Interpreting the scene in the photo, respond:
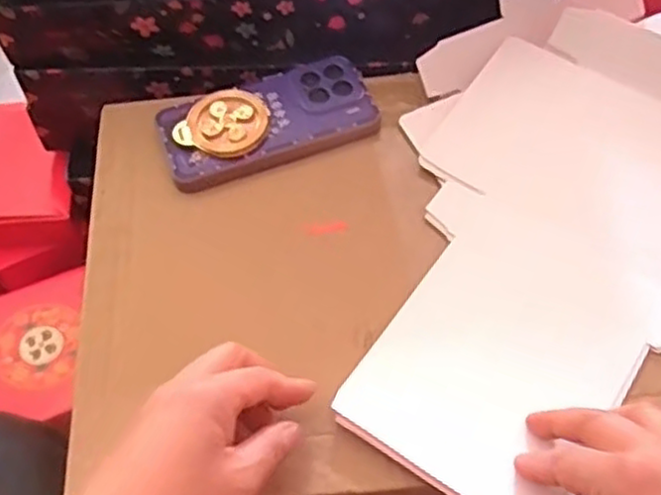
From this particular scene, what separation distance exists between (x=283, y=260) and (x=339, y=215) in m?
0.05

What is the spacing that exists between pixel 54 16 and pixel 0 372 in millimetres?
287

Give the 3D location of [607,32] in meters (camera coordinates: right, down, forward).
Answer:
(0.195, -0.151, 0.505)

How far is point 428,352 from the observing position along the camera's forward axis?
42.8 cm

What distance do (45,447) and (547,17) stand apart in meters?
0.44

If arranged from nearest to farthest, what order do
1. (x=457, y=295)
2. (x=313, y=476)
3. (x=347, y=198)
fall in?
(x=313, y=476)
(x=457, y=295)
(x=347, y=198)

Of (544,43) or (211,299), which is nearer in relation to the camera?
(211,299)

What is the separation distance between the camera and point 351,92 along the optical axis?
1.690 ft

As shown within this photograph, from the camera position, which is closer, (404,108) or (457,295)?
(457,295)

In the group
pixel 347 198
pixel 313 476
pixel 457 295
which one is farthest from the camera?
pixel 347 198

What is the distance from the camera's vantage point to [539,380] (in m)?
0.41

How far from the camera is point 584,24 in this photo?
1.678 feet

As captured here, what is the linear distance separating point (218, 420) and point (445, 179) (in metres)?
0.24

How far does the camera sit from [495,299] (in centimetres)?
43.9

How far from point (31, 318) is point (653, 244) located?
0.49m

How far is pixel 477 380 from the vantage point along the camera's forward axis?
420 millimetres

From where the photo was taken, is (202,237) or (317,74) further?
(317,74)

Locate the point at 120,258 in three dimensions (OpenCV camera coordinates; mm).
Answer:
(-136, 7, 457)

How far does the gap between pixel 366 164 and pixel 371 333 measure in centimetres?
12.9

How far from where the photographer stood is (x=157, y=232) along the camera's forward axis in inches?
18.50

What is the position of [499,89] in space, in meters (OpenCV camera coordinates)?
(0.120, -0.112, 0.508)

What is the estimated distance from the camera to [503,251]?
45.2 centimetres

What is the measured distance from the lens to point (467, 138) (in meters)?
0.49
